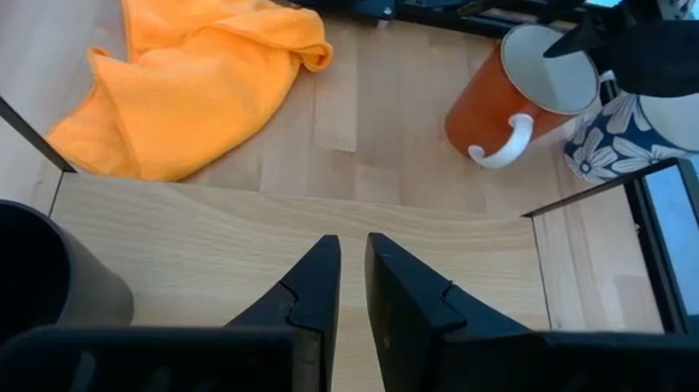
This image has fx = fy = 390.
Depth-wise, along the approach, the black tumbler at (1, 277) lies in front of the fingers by 0.07 metres.
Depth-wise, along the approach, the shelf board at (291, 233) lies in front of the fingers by 0.19 metres.
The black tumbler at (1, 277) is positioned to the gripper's left.
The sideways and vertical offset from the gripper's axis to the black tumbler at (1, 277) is 0.17 metres to the left and 0.06 metres down.
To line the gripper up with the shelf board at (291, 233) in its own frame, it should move 0.03 metres to the left and 0.09 metres down.
